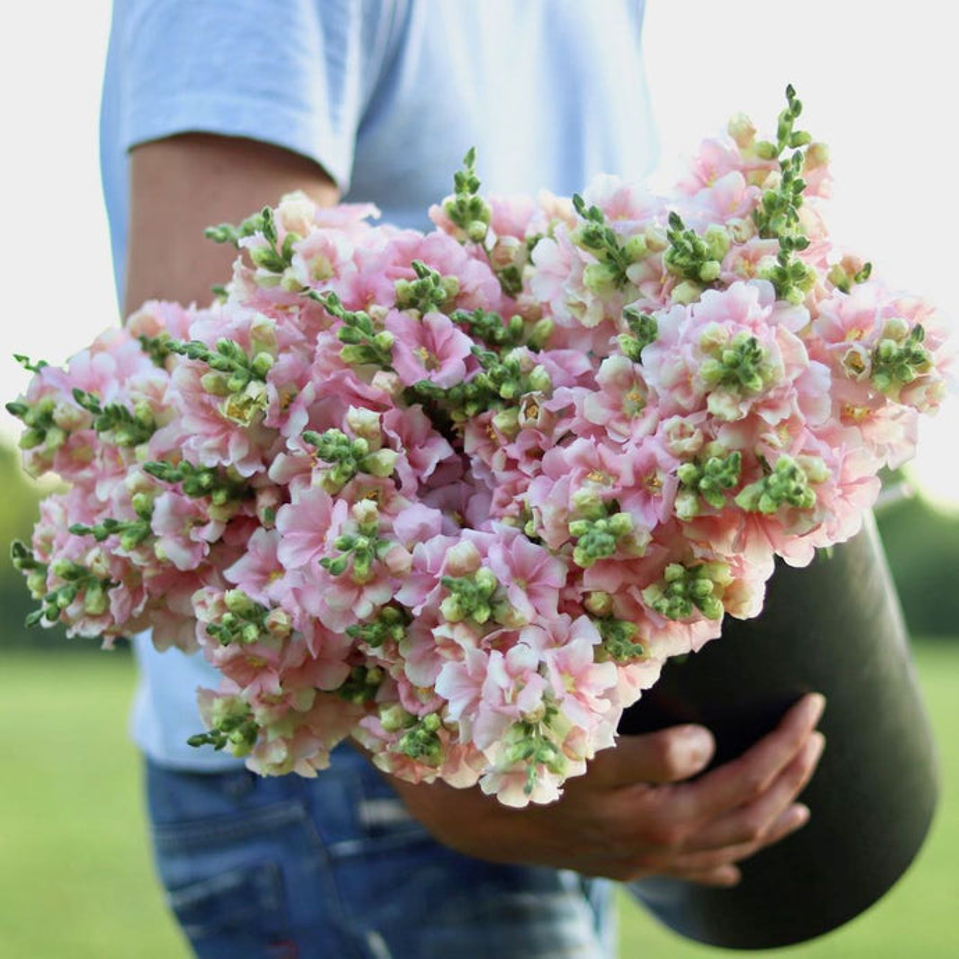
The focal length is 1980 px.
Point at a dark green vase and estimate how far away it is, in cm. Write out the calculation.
Position in the image: (854, 766)
Opposite edges: (779, 945), (870, 516)
Size in pixels = √((870 − 779)² + (945 − 516)²) = 439 px
Actual size ≈ 27.4 cm
Distance = focal length × actual size ÷ size in pixels = 1980 × 27.4 ÷ 439 = 123.6 cm
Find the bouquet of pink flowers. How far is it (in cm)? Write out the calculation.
Position in the image: (480, 457)
Opposite edges: (35, 589), (938, 318)
Size in pixels = √((938 − 35)² + (589 − 318)²) = 943 px
Actual size ≈ 45.6 cm
Distance = focal length × actual size ÷ size in pixels = 1980 × 45.6 ÷ 943 = 95.7 cm
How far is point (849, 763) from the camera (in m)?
1.23
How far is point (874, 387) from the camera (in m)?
0.92
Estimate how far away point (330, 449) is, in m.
0.92
